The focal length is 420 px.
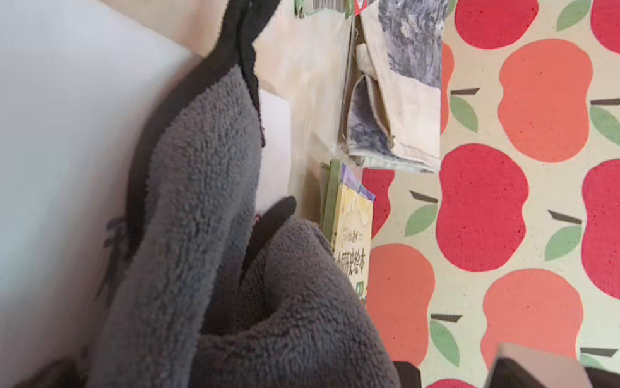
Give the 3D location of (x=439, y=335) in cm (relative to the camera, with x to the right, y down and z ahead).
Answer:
(19.9, 20.0, 70.4)

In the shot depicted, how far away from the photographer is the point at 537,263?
0.679m

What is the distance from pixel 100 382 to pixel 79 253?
0.107ft

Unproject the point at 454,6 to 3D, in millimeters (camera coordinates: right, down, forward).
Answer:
(252, -311, 725)

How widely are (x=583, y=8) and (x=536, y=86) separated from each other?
141 millimetres

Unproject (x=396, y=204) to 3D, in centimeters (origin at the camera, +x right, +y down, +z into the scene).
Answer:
(14.2, 1.2, 72.8)

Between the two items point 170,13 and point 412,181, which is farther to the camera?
point 412,181

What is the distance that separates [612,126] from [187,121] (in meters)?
0.743

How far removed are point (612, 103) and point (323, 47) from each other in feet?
1.862

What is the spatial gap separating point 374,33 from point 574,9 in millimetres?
439

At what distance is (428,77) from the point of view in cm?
52.7

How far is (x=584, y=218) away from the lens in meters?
0.668

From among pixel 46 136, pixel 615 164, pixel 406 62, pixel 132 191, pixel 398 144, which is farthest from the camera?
pixel 615 164

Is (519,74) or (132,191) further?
(519,74)

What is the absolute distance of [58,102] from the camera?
0.088 m

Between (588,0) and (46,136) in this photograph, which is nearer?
(46,136)

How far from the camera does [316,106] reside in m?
0.323

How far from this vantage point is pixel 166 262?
0.094m

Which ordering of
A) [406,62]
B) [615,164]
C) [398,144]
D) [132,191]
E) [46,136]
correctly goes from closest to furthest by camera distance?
[46,136], [132,191], [398,144], [406,62], [615,164]

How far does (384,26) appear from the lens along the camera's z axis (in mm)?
480

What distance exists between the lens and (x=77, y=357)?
4.28 inches

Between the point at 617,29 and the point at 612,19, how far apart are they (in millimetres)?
17

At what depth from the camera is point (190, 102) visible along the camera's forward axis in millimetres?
119
